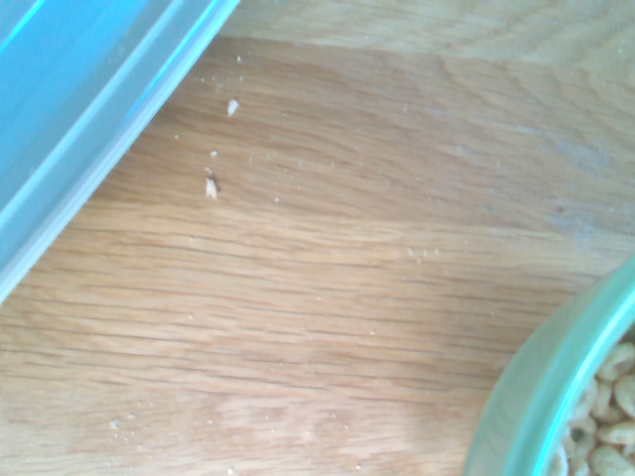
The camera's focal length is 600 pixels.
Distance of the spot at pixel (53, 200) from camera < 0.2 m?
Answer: Yes.
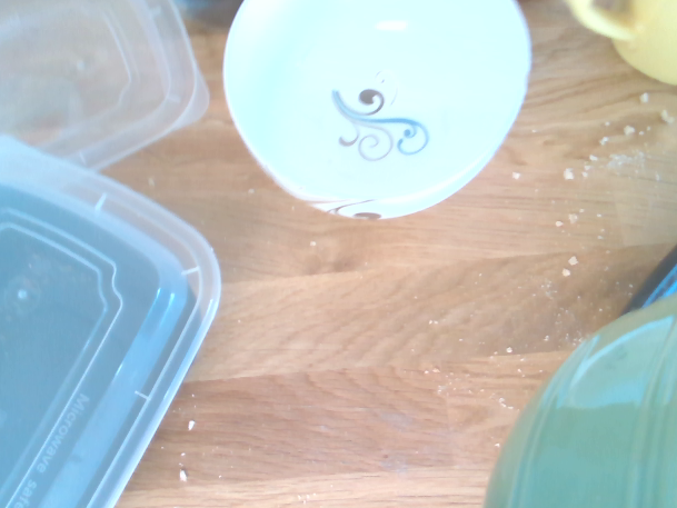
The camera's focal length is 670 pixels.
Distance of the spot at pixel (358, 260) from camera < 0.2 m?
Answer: No.
